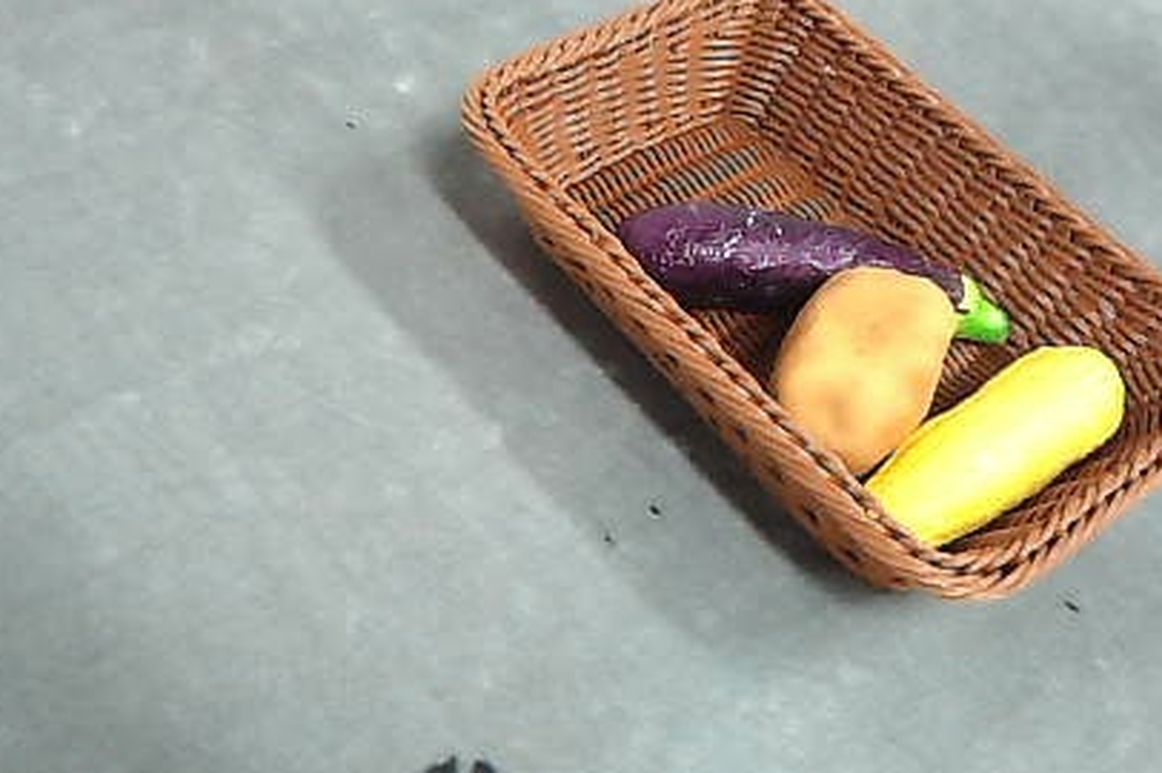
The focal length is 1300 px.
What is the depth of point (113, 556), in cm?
46.8
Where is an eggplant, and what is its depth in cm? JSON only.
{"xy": [708, 253], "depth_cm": 52.1}
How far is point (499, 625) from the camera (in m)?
0.471
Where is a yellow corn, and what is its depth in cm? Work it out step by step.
Location: (1051, 405)
Edge pixels: (971, 398), (1034, 490)
Size in the image = sqrt((1034 - 971)^2 + (490 - 398)^2) = 112 px
Physical size ≈ 4.1 cm
Depth = focal length * physical size / size in the image = 1300 * 4.1 / 112 = 47.6 cm
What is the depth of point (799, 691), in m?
0.471
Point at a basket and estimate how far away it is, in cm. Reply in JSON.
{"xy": [739, 90], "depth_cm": 63.5}
